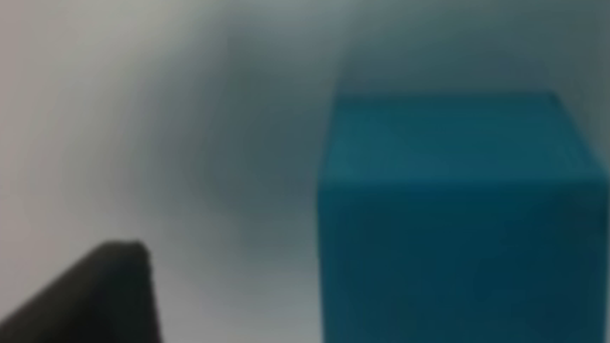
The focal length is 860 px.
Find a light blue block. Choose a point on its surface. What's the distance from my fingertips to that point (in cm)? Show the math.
Where the fingertips would meet: pixel (428, 270), depth ≈ 12.0 cm
Light blue block: pixel (462, 203), depth ≈ 11.8 cm
Forward = object depth - fingertip depth = 11.8 - 12.0 = -0.2 cm
Right of the fingertips ≈ 0.5 cm
Down from the fingertips ≈ -1.0 cm
Total distance = sqrt(forward^2 + right^2 + down^2) = sqrt((-0.2)^2 + 0.5^2 + (-1.0)^2) = 1.1 cm
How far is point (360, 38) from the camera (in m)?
0.159
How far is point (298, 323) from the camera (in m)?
0.171
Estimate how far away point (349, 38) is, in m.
0.159
